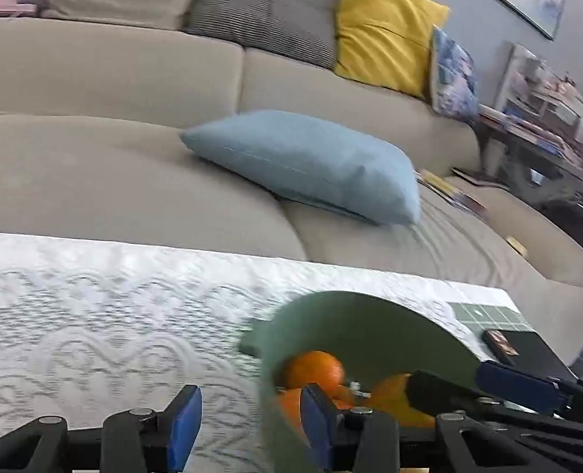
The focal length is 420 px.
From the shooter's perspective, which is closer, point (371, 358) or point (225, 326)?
point (371, 358)

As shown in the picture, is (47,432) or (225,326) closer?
(47,432)

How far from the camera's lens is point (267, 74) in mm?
1198

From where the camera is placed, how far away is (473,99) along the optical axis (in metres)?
1.46

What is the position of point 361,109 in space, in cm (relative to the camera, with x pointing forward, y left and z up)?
(131.9, -23.2, 42.0)

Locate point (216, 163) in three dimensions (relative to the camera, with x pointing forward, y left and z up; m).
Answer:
(0.761, 0.137, 0.138)

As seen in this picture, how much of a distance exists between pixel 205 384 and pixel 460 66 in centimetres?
150.2

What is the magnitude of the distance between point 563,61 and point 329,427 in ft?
7.61

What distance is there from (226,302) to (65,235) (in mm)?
221

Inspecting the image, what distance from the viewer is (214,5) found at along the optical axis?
1.12m

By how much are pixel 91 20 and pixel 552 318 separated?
1500 mm

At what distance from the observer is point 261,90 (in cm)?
119.8

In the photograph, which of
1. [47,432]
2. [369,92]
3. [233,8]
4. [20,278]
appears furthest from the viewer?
[369,92]

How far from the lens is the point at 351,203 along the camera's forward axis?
2.435 ft

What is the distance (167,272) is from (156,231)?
4.16 inches

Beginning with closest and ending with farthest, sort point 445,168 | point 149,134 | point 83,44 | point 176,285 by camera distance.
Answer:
1. point 176,285
2. point 149,134
3. point 83,44
4. point 445,168

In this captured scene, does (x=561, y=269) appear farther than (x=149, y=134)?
Yes

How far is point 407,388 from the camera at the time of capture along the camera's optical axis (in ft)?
0.63

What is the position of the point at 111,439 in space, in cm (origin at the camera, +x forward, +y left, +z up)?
(7.9, 4.0, -4.5)

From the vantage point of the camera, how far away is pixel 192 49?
110.0 cm

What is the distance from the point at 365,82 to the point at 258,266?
1.03m

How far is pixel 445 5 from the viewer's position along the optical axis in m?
1.42

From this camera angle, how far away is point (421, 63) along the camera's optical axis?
1.38 meters
